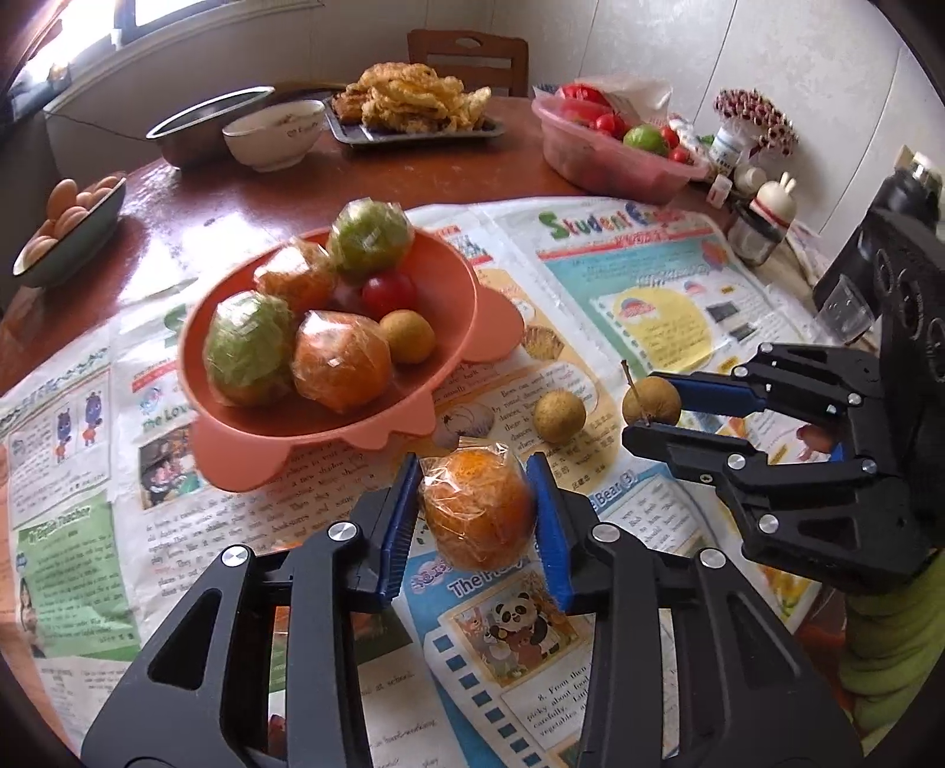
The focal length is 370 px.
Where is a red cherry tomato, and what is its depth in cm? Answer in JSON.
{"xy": [388, 292], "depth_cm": 17.3}
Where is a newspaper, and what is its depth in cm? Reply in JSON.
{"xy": [654, 299], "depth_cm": 24.0}
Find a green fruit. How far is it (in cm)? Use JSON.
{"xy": [644, 137], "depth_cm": 27.5}
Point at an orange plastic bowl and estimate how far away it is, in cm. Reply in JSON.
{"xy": [241, 449], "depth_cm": 11.6}
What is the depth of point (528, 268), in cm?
23.4
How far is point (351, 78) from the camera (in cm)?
82.3
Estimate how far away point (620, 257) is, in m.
0.264
